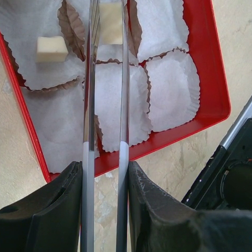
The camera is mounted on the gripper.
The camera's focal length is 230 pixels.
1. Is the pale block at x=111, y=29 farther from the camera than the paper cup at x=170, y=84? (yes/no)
no
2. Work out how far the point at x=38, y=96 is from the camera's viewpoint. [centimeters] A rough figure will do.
20 cm
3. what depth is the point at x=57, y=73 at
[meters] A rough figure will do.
0.21 m
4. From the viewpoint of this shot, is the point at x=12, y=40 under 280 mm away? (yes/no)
yes
